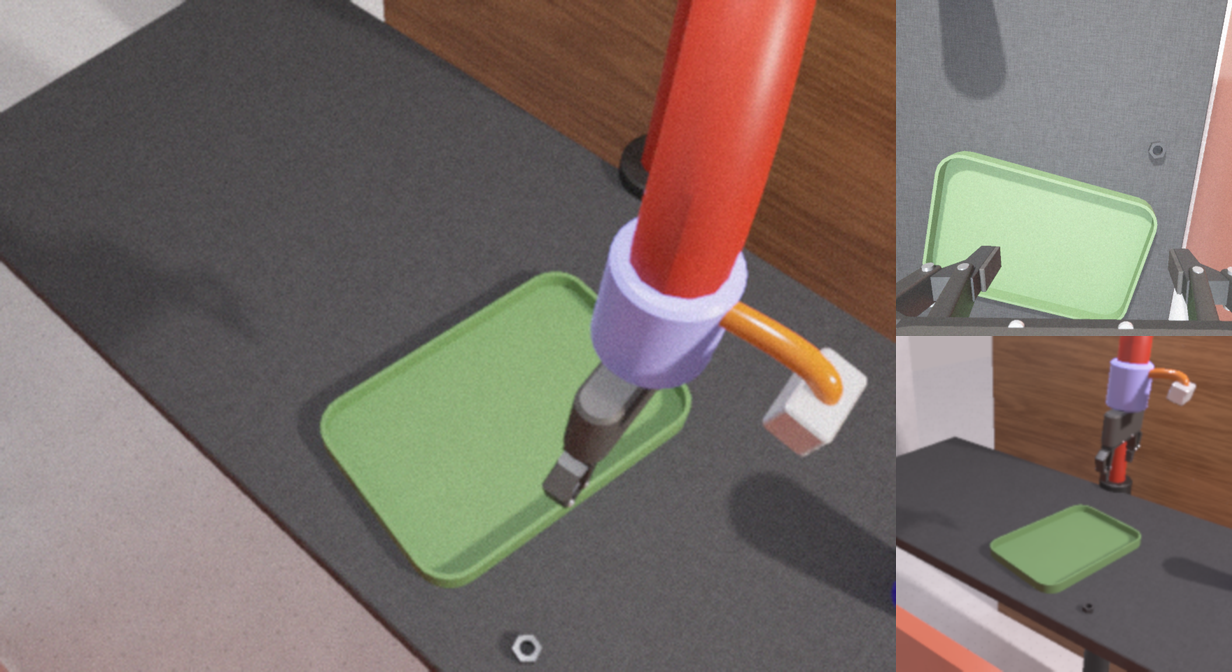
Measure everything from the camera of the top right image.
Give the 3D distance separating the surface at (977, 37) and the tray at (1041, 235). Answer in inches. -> 10.3
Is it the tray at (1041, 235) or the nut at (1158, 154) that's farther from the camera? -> tray
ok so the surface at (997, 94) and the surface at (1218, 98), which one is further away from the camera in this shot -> surface at (1218, 98)
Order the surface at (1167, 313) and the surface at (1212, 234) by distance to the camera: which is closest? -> surface at (1167, 313)
